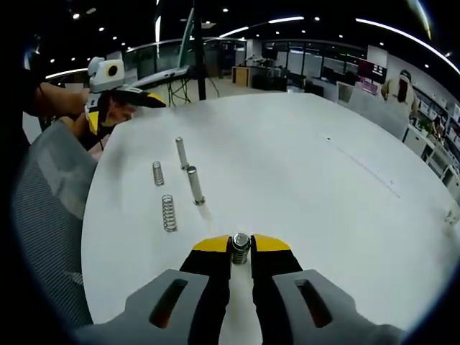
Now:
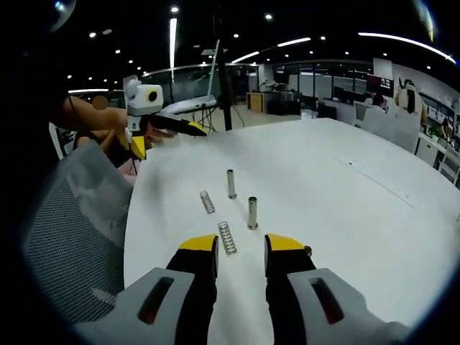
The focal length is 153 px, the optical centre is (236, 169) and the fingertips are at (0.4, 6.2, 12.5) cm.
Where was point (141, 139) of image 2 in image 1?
[95, 115]
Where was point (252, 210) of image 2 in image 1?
[193, 181]
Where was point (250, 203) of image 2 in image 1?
[189, 174]
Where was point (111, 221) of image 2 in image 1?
[76, 199]
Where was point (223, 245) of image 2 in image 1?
[164, 222]
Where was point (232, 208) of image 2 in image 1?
[183, 180]
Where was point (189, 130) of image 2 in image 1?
[148, 102]
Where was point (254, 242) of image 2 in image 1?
[200, 220]
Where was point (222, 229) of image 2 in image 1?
[165, 203]
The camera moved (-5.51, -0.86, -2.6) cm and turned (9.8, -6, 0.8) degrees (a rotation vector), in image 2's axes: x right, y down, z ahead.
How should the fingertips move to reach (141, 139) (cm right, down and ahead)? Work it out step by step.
Match in image 1: (95, 115)
Lens distortion: too large to triangulate
Depth by eye: about 25.5 cm
Right of the camera: about -18.8 cm
Down from the camera: about -5.9 cm
From the fingertips = (right, down, depth) - fingertips = (-18.8, -5.9, 25.5) - (0.4, 6.2, 12.5) = (-19.2, -12.1, 13.0) cm
Between the fingers? no
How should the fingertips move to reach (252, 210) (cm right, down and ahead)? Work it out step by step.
Match in image 1: (193, 181)
Lens distortion: small
With the camera's turn undone = (193, 181) rotated by (-9.8, 6, -0.8) degrees = (209, 208)
Disparity in x = 209 - 252 = -43 px
Pixels from centre = 209 - 236 = -27 px
Depth = (focal length * move right - pixels from centre * move ahead) / disparity = (153 * (-5.51) - (-27) * (-2.6)) / (-43) = (-843.03 - 70.2) / (-43) = -913.23 / (-43) = 21.2 cm
Right of the camera: about 2.4 cm
Down from the camera: about 5.8 cm
From the fingertips = (right, down, depth) - fingertips = (2.4, 5.8, 21.2) - (0.4, 6.2, 12.5) = (2.0, -0.4, 8.7) cm
Between the fingers? no
